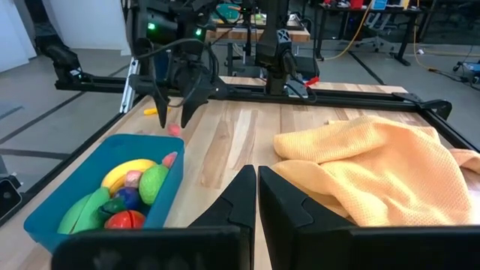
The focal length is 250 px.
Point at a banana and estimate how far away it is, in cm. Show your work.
Position in the image: (114, 179)
Endpoints: (106, 186), (145, 159)
Size in pixels = √((145 - 106)² + (186 - 159)²) = 47 px
Actual size ≈ 6.6 cm
Distance from the camera = focal length · actual size / size in pixels = 250 · 6.6 / 47 = 35.1 cm
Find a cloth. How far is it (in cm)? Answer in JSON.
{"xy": [370, 164], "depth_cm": 40.3}
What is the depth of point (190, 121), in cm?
56.7
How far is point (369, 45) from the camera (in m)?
4.333
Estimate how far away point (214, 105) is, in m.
0.641
